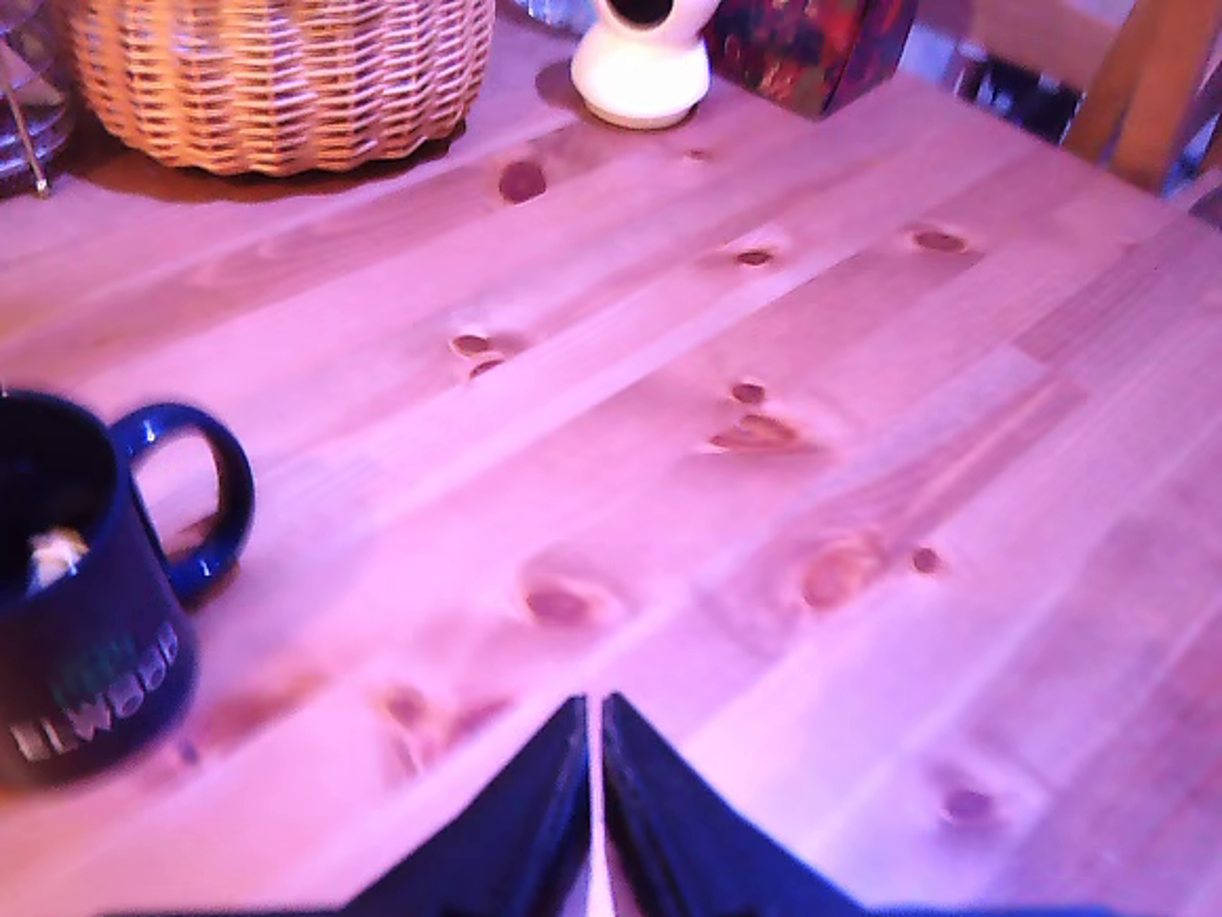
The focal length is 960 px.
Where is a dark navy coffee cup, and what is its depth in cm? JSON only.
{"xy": [38, 686], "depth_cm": 24.9}
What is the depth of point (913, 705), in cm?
33.7
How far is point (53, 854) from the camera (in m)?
0.281
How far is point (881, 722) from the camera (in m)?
0.332
